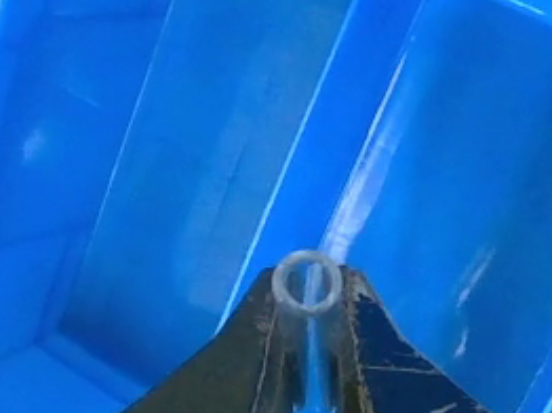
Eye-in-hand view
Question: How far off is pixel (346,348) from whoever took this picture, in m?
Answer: 0.108 meters from the camera.

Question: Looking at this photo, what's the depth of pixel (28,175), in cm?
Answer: The depth is 25.9 centimeters.

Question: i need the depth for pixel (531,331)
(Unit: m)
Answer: About 0.251 meters.

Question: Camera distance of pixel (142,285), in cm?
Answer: Around 30.6 centimeters.

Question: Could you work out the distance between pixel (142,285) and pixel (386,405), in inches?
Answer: approx 9.0 inches

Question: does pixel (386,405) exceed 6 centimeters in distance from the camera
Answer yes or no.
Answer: yes

